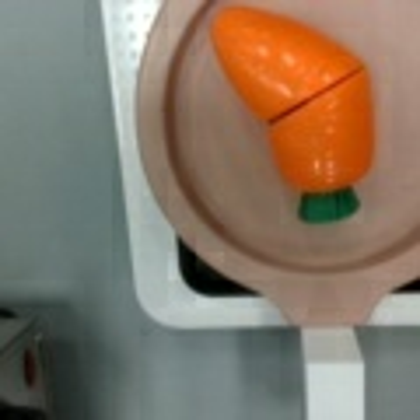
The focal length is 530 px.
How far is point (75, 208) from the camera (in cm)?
26.0
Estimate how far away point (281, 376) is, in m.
0.271
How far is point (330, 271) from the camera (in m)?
0.200
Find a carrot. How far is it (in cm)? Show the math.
Location: (313, 99)
Edges: (264, 12), (352, 179)
Span in pixels = √((352 − 264)² + (179 − 12)²) = 189 px
Real span ≈ 6.0 cm
Distance from the camera = focal length × real span / span in pixels = 530 × 6.0 / 189 = 16.8 cm
